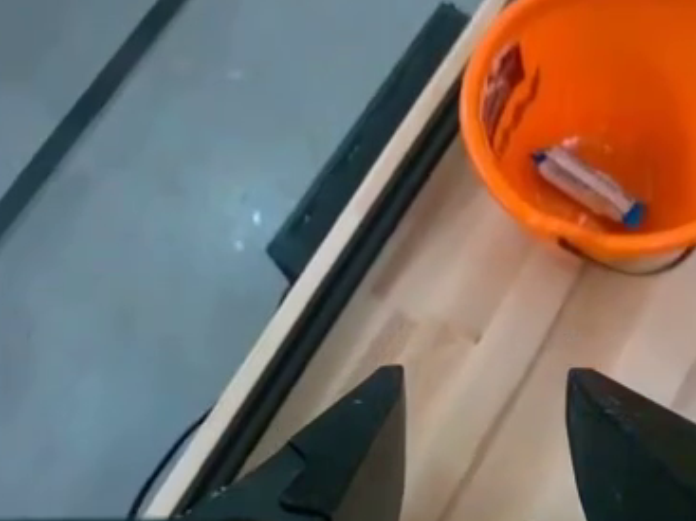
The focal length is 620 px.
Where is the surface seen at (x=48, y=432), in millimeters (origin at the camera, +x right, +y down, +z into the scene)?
(-647, 379, 1420)

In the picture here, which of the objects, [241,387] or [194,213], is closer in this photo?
[241,387]

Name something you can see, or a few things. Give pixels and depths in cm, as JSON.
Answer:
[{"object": "orange pail", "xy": [626, 99], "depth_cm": 39.6}]

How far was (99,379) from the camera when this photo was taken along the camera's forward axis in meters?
1.43

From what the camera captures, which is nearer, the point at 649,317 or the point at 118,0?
the point at 649,317

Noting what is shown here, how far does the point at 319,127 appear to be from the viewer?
1.46 metres

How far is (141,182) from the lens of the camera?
153.9 centimetres

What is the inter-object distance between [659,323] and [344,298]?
22.2 centimetres

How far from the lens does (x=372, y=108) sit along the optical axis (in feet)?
2.95

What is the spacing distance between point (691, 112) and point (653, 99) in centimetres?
2.9

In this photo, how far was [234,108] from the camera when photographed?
60.29 inches

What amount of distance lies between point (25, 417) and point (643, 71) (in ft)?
4.83

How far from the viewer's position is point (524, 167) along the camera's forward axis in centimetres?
42.5

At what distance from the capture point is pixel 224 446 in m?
0.44

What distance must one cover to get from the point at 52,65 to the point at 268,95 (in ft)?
1.98

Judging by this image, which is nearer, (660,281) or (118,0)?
(660,281)

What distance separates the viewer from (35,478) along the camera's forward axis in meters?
1.40

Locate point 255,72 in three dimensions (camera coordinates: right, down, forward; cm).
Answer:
(-21.7, -45.2, 154.6)
